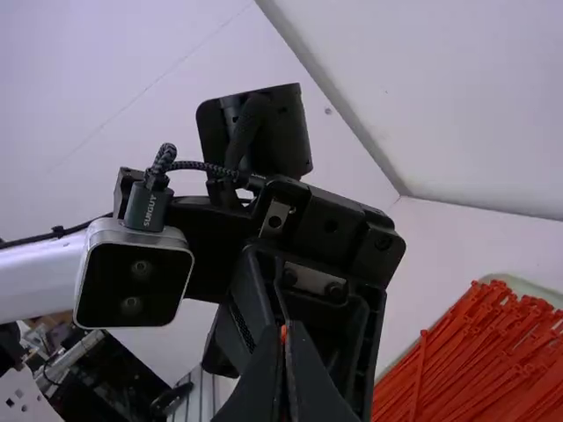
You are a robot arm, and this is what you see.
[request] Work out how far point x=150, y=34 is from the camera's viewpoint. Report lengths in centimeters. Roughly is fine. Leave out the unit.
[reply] 74
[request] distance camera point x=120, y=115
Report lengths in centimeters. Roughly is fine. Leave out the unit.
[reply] 75
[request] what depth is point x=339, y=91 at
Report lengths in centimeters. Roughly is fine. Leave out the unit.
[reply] 88
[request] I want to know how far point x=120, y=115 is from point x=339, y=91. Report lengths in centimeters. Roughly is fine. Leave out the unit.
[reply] 52
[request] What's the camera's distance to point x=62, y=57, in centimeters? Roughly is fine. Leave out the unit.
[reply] 71
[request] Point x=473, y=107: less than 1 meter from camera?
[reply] yep
